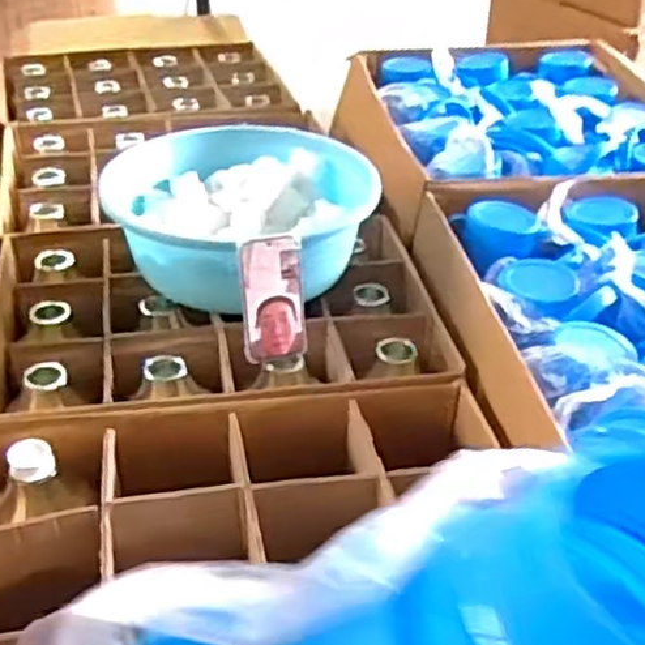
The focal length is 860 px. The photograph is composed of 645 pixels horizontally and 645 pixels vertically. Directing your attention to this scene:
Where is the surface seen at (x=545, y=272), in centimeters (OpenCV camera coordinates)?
(29.3, -6.3, 115.3)

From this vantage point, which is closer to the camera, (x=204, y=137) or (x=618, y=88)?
(x=204, y=137)

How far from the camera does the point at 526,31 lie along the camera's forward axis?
2.484m

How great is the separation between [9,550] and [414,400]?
0.521 meters

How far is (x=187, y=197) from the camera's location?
1.289 meters

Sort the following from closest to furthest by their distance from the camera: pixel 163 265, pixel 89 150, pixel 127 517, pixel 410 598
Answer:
pixel 410 598, pixel 127 517, pixel 163 265, pixel 89 150

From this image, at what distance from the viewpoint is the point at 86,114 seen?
1.829m

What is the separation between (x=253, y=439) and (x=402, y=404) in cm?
19.8

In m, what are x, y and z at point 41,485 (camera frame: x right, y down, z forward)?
(-0.304, 0.176, 0.914)

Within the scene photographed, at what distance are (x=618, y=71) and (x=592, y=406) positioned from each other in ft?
3.977

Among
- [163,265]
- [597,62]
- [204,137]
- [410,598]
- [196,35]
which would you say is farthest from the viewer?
[196,35]

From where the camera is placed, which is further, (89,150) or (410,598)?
(89,150)

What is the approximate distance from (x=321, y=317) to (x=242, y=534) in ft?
1.213

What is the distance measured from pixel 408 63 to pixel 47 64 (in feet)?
2.647

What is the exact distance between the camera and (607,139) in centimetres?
156.4

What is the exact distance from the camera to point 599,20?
2288 millimetres

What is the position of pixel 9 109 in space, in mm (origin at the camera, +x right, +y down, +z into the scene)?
(-662, -442, 1910)

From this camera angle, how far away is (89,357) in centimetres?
111.4

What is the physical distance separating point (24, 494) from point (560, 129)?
114.5 centimetres

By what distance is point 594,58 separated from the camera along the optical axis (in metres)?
1.980

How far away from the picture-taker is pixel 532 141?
158.4 cm

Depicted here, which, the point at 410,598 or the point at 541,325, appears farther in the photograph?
the point at 541,325

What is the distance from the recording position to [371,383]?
3.564 ft
